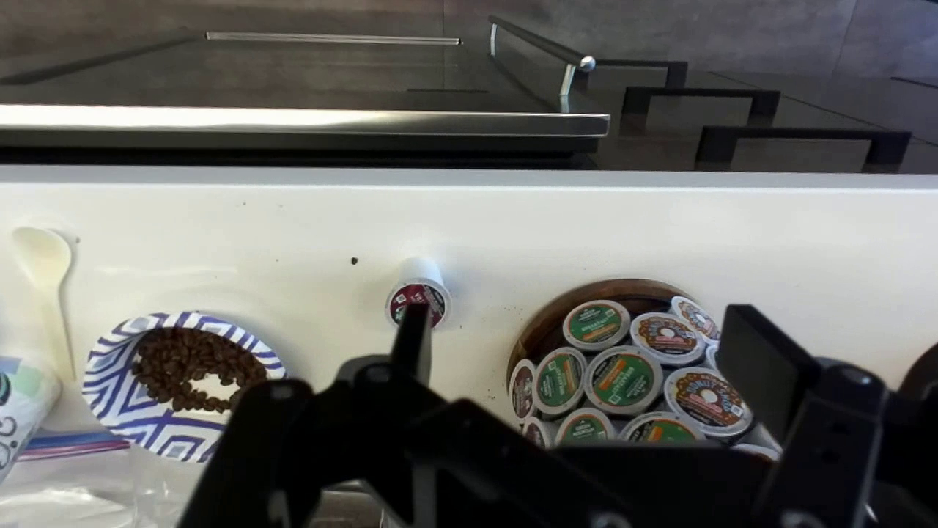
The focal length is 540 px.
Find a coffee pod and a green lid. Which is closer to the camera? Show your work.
Coffee pod: pixel (419, 277), depth ≈ 38.1 cm
Green lid: pixel (623, 380), depth ≈ 34.6 cm
Compare the depths: 34.6 < 38.1
Answer: green lid
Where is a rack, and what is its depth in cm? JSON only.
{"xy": [546, 331], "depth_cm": 43.9}
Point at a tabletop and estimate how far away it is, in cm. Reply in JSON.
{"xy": [806, 242], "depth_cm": 44.4}
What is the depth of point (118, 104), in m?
0.41
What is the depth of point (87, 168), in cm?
39.0
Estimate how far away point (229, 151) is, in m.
0.43
